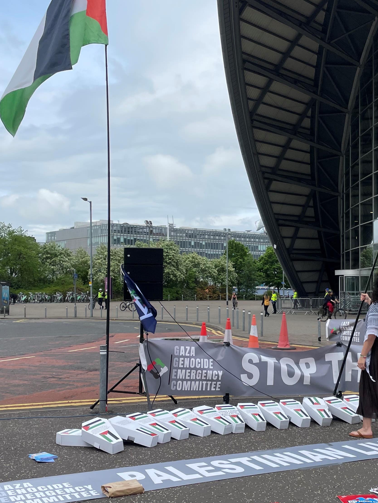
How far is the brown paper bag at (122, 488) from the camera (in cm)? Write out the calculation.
Opposite edges: (102, 491), (142, 485)
Physical size ~ 32.9 cm
Apparent size = sqrt((142 - 102)**2 + (491 - 485)**2) = 40 px
Focal length ~ 580 px
Distance = focal length * physical size / apparent size = 580 * 32.9 / 40 = 477.1 cm
